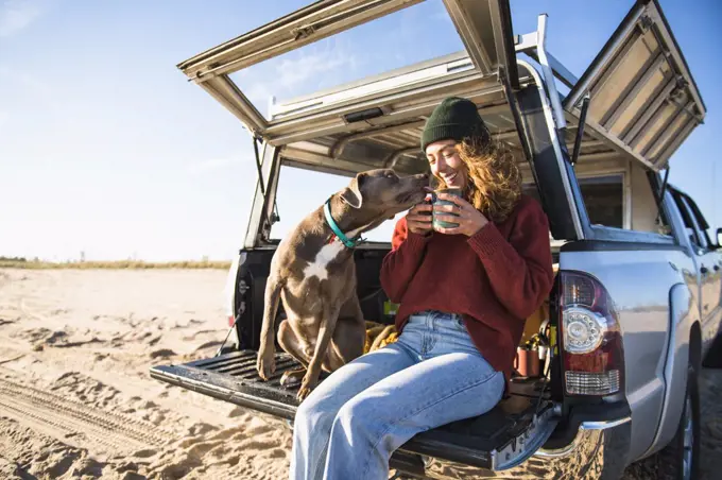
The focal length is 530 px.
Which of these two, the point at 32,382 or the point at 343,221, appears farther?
the point at 32,382

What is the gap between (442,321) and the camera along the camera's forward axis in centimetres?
225

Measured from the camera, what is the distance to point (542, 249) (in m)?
2.16

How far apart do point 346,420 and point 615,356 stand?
1.09 m

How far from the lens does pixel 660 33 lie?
109 inches

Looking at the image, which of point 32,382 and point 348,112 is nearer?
point 348,112

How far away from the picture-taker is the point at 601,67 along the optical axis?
2.56 m

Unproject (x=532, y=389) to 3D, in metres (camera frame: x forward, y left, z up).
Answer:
(2.51, -0.82, -0.71)

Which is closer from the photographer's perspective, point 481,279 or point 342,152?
point 481,279

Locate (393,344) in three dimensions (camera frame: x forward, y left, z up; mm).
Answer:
(2363, -146, -471)

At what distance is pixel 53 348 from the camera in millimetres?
7094

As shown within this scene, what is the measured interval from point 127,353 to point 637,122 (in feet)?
20.8

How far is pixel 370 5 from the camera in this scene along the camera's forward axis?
2262 millimetres

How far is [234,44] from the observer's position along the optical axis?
277 cm

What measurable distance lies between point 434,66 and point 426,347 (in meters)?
1.52

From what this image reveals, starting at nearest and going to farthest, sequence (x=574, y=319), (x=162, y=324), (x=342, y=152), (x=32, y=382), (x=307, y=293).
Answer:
(x=574, y=319) → (x=307, y=293) → (x=342, y=152) → (x=32, y=382) → (x=162, y=324)

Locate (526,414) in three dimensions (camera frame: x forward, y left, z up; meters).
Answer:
(2.02, -0.64, -0.67)

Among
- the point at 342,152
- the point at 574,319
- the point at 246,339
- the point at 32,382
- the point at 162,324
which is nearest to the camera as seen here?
the point at 574,319

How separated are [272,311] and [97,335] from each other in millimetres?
6295

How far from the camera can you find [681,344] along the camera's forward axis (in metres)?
2.77

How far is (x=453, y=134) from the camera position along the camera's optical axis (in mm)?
2373

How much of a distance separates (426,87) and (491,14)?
0.72 metres

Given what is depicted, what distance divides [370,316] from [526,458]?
8.43 feet
